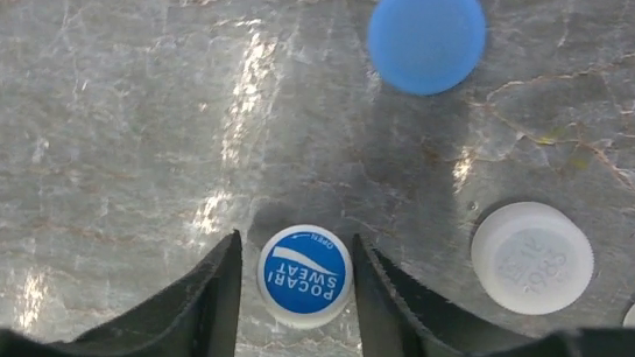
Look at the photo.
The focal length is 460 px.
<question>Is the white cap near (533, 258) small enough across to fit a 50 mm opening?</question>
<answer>Yes.</answer>
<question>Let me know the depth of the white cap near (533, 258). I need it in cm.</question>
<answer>13.2 cm.</answer>
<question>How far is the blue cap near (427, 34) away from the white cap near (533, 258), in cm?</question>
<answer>7.1 cm.</answer>
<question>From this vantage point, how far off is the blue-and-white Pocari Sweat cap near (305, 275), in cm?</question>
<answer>13.6 cm.</answer>
